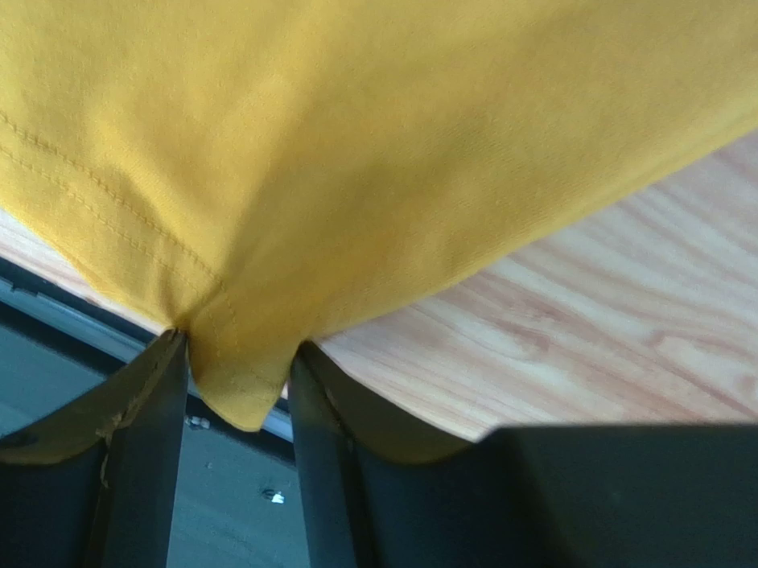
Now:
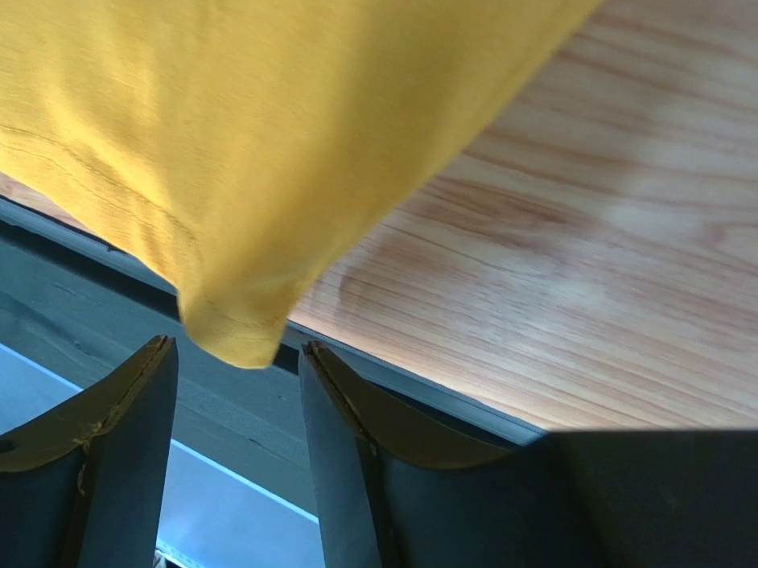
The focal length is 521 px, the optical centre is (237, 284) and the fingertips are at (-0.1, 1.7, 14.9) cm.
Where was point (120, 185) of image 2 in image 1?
[150, 224]
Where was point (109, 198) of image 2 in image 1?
[131, 236]
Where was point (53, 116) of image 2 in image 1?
[91, 136]
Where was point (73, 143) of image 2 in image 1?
[105, 171]
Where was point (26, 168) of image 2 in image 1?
[27, 190]
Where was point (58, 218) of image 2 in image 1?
out of view
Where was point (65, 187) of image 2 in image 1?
[73, 218]
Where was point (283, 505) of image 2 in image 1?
out of view
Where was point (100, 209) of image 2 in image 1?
[116, 247]
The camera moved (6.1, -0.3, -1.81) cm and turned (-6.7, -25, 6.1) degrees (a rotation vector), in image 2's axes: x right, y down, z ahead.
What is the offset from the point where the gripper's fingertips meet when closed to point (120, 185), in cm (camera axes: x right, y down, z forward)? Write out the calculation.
In image 1: (150, 224)
Lens distortion: small
With the camera's turn undone = (150, 224) rotated by (6.7, 25, -6.1) degrees = (372, 156)
Disparity in x = 372 - 120 = 252 px
Pixels from centre = 372 - 237 = 135 px
Depth = (focal length × move right - pixels from centre × move ahead) / disparity = (521 × 6.1 - 135 × (-1.81)) / 252 = (3178.1 - (-244.35)) / 252 = 3422.45 / 252 = 13.6 cm
Right of the camera = (x - centre x) × depth / focal length = (120 - 237) × 13.6 / 521 = -3.1 cm
Down from the camera = (y - centre y) × depth / focal length = (185 - 284) × 13.6 / 521 = -2.6 cm
Offset = (right, down, depth) - fingertips = (-3.1, -2.6, 13.6) - (-0.1, 1.7, 14.9) = (-3.0, -4.3, -1.3) cm
Would closing now pinch that exact spot? no
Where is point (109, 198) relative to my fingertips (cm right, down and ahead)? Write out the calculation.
In image 1: (131, 236)
Lens distortion: small
With the camera's turn undone = (131, 236) rotated by (6.7, 25, -6.1) degrees = (354, 172)
Disparity in x = 354 - 109 = 245 px
Pixels from centre = 354 - 237 = 117 px
Depth = (focal length × move right - pixels from centre × move ahead) / disparity = (521 × 6.1 - 117 × (-1.81)) / 245 = (3178.1 - (-211.77)) / 245 = 3389.87 / 245 = 13.8 cm
Right of the camera = (x - centre x) × depth / focal length = (109 - 237) × 13.8 / 521 = -3.4 cm
Down from the camera = (y - centre y) × depth / focal length = (198 - 284) × 13.8 / 521 = -2.3 cm
Offset = (right, down, depth) - fingertips = (-3.4, -2.3, 13.8) - (-0.1, 1.7, 14.9) = (-3.3, -4.0, -1.1) cm
Would closing now pinch that exact spot? no
